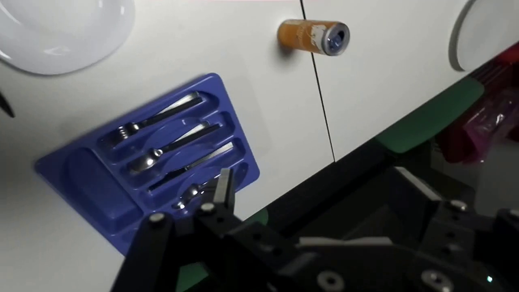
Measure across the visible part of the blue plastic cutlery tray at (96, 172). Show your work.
Physical size ≈ 35.5 cm
Edge pixels: (76, 210), (238, 122)
Size in pixels = √((238 - 76)² + (210 - 122)²) = 184 px
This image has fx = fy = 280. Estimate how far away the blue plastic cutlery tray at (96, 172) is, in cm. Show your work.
Depth = focal length × physical size / size in pixels = 280 × 35.5 / 184 = 54.0 cm
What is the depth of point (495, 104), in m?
1.726
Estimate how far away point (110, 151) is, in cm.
51.5
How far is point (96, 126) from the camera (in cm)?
50.4
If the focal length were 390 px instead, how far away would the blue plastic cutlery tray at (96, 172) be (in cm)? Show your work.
Depth = focal length × physical size / size in pixels = 390 × 35.5 / 184 = 75.2 cm
